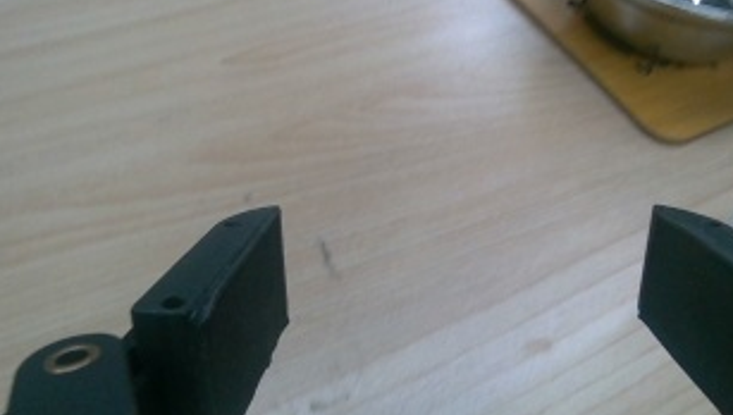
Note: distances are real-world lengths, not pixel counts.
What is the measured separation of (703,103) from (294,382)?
211mm

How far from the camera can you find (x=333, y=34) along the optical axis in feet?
0.853

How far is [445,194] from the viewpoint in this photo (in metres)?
0.203

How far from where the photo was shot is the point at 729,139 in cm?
21.4

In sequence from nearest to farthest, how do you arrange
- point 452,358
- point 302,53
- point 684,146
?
point 452,358 < point 684,146 < point 302,53

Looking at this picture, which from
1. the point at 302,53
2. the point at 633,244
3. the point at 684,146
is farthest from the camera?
the point at 302,53

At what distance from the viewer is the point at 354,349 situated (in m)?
0.169

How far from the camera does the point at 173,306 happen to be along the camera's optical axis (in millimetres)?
71

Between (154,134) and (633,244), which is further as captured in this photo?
(154,134)

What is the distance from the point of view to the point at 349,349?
16.9 cm

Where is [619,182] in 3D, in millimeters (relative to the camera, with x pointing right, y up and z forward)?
(103, 10, 203)

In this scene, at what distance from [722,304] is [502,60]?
192mm

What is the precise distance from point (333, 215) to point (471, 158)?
0.204 feet

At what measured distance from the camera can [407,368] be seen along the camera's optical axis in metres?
0.165

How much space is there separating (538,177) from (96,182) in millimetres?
175

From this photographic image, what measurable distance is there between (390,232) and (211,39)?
0.141 meters

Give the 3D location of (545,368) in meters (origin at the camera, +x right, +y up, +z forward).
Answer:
(0.058, -0.052, 0.162)

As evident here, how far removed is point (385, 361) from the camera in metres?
0.166

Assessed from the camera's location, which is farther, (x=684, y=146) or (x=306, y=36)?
(x=306, y=36)

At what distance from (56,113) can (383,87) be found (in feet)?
0.464

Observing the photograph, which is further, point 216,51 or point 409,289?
point 216,51

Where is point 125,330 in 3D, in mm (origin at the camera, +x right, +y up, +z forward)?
(-78, -40, 176)

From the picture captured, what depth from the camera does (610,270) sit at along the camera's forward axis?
0.593 feet
